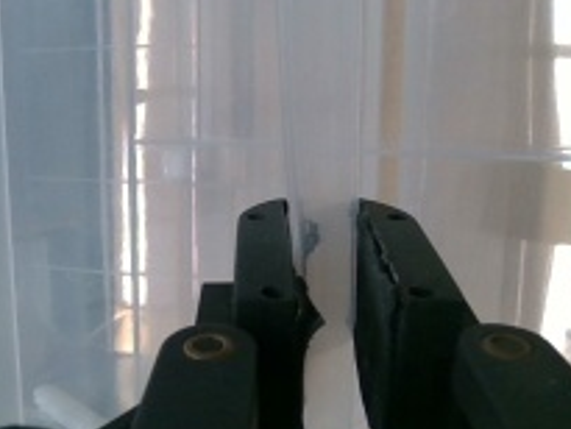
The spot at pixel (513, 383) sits 2.7 inches from the camera.
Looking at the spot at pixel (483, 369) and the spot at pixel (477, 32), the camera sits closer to the spot at pixel (483, 369).
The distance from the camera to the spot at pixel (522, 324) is 10.8 inches.
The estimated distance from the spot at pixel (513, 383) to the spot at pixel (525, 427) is 0.3 inches.
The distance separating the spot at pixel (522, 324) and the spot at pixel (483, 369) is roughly 8.7 inches.
